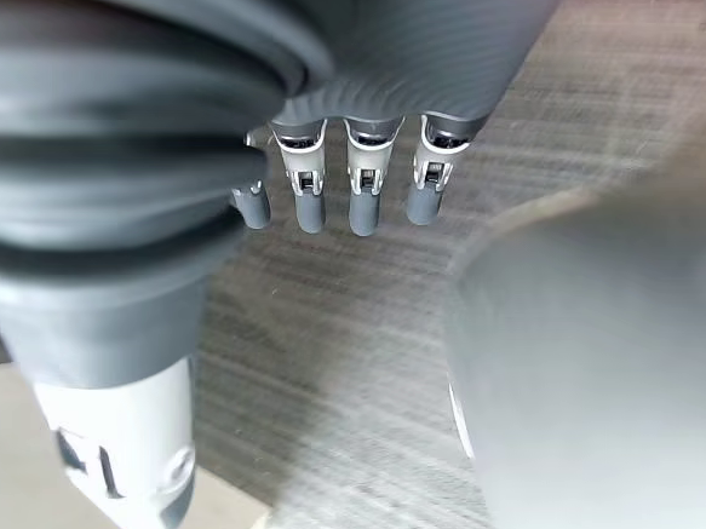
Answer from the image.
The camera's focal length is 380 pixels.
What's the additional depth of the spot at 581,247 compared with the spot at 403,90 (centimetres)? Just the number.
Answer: 3.0
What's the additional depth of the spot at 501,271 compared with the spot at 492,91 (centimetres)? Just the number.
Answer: 3.1
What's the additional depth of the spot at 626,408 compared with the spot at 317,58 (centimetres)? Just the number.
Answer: 4.2
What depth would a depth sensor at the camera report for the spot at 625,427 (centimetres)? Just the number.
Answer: 10.7
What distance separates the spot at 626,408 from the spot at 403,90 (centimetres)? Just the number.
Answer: 10.3
